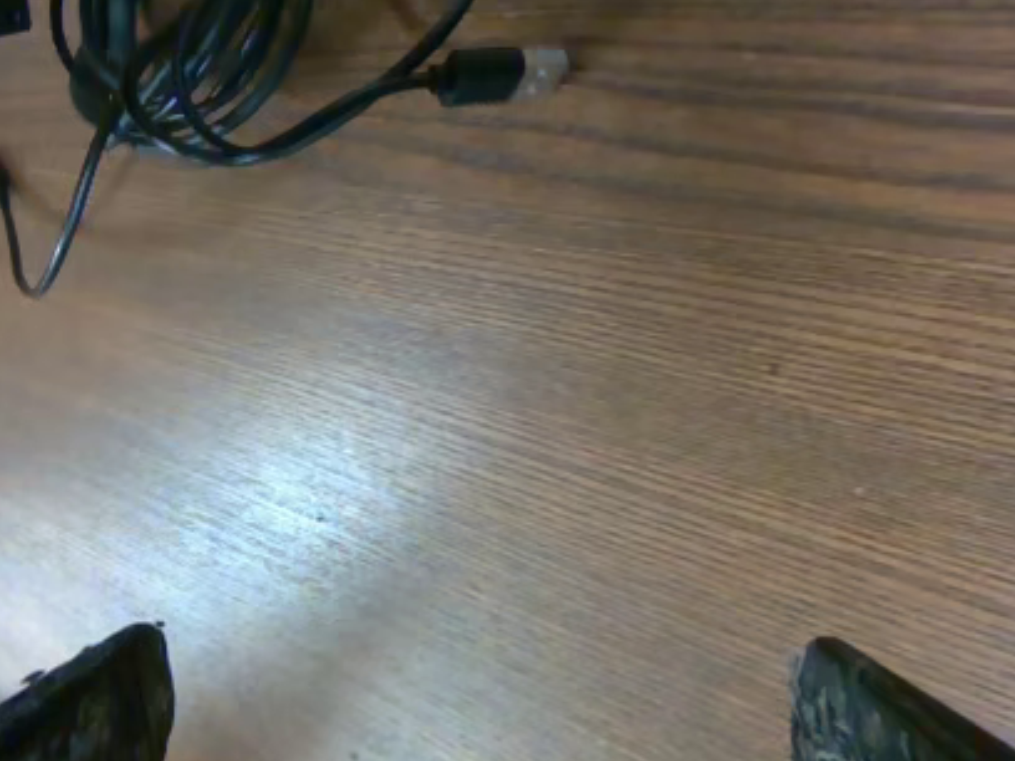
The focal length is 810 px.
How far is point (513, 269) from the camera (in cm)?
20.6
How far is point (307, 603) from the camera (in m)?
0.270
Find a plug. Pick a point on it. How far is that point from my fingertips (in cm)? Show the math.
Where the fingertips would meet: at (489, 673), depth ≈ 9.5 cm
Plug: at (483, 75), depth ≈ 18.1 cm
Ahead = object depth - fingertip depth = 18.1 - 9.5 = 8.6 cm
Right of the fingertips ≈ -0.1 cm
Down from the fingertips ≈ -10.2 cm
Distance = √(ahead² + right² + down²) = √(8.6² + (-0.1)² + (-10.2)²) = 13.3 cm
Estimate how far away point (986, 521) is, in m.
0.153
